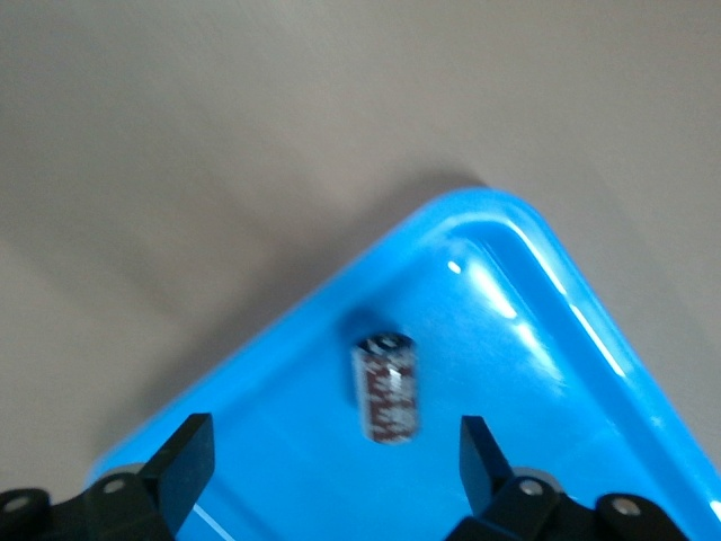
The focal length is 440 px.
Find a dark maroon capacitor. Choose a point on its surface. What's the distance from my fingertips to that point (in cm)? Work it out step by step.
Where the fingertips would meet: pixel (336, 440), depth: about 16.4 cm
Dark maroon capacitor: pixel (386, 389), depth: about 20.2 cm
Ahead = object depth - fingertip depth = 20.2 - 16.4 = 3.8 cm
Right of the fingertips: about 2.1 cm
Down from the fingertips: about -1.0 cm
Total distance = sqrt(ahead^2 + right^2 + down^2) = sqrt(3.8^2 + 2.1^2 + (-1.0)^2) = 4.5 cm
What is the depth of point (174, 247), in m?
0.22
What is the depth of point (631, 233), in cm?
21.8
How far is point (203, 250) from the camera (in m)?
0.22
